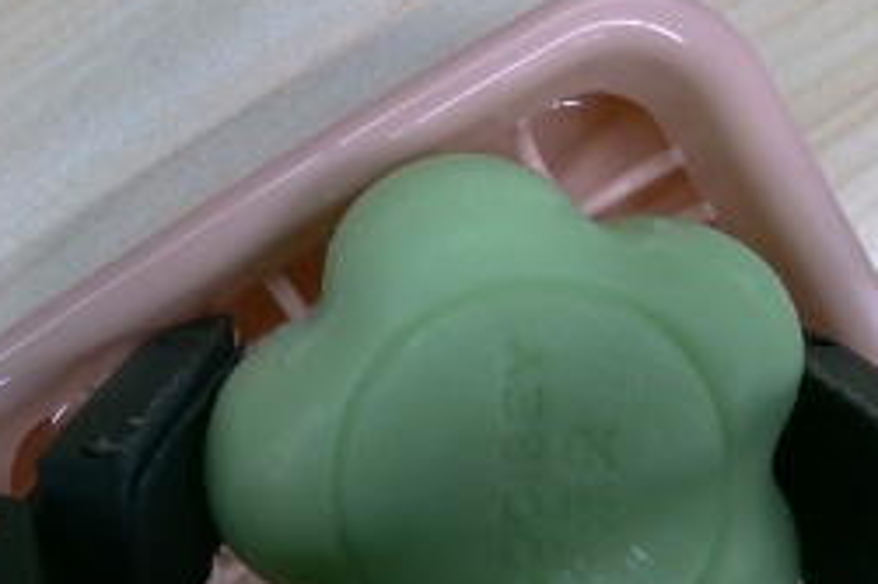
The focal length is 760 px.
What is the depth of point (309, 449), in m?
0.067
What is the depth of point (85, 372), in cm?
9.3
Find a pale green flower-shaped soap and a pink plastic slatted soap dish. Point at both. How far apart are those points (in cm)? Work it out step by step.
Pale green flower-shaped soap: at (494, 431), depth ≈ 6.6 cm
Pink plastic slatted soap dish: at (603, 82), depth ≈ 9.6 cm
Offset in the image plane ≈ 4.3 cm
Depth offset = 9.6 - 6.6 = 3.0 cm
Distance = sqrt(offset in the image plane^2 + depth offset^2) = sqrt(4.3^2 + 3.0^2) = 5.2 cm
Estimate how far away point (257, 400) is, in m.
0.070
